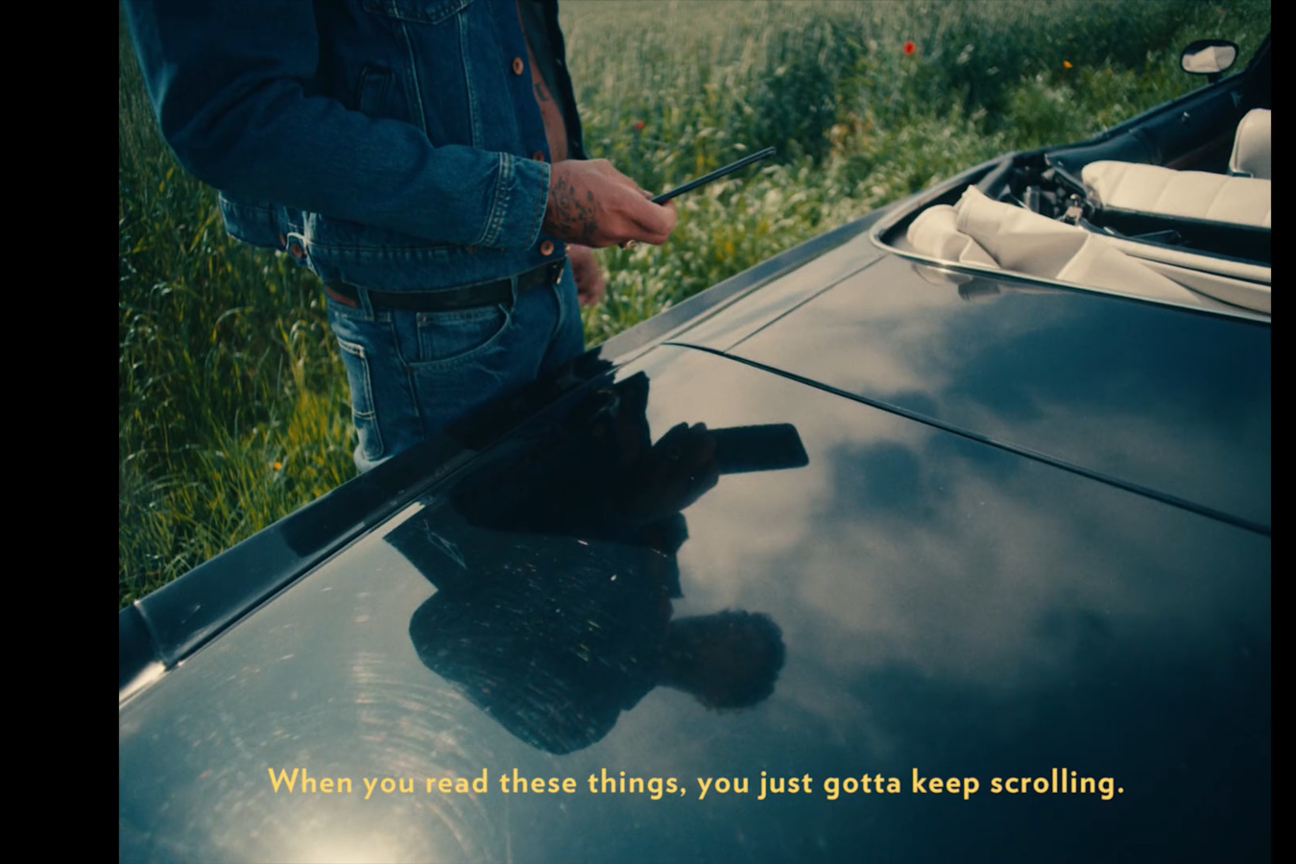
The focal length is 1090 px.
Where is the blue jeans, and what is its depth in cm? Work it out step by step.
Pixel: (446, 362)
Edge pixels: (348, 396), (579, 312)
Span in pixels = √((579 − 348)² + (396 − 312)²) = 246 px
Real span ≈ 36.0 cm
Distance from the camera = focal length × real span / span in pixels = 1090 × 36.0 / 246 = 159.5 cm
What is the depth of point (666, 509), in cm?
122.4
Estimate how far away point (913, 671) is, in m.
1.007
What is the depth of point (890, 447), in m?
1.279
